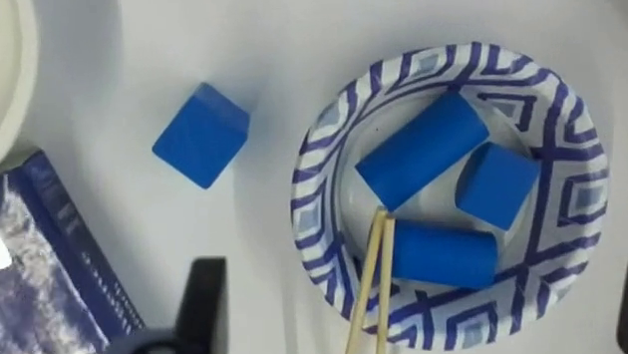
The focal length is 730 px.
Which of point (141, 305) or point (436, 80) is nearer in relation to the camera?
point (436, 80)

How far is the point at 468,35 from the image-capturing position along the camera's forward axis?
0.360 m

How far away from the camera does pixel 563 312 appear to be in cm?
40.0

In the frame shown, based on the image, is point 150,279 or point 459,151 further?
point 150,279

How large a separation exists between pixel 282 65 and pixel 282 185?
0.198ft

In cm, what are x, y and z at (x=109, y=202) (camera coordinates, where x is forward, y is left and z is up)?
(36.4, 10.3, -1.3)

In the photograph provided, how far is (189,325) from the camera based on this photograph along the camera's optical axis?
12.6 cm

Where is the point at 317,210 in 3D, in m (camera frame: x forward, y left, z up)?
(0.342, -0.001, -0.016)

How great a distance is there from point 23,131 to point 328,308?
179mm

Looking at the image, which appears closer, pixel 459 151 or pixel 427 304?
pixel 459 151

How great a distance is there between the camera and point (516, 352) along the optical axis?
0.403 m

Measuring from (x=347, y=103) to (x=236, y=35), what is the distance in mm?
68

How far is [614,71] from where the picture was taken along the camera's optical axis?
1.215 feet

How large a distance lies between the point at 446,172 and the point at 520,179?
3.7 centimetres

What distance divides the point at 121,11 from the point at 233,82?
6.2 centimetres

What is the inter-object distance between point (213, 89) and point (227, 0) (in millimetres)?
42

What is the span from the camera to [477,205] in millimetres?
360

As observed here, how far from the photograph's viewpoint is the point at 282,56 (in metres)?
0.355

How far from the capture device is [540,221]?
1.221ft

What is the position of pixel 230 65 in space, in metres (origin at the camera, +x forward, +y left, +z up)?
(0.354, 0.041, 0.054)

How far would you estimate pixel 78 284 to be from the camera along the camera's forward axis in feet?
1.085
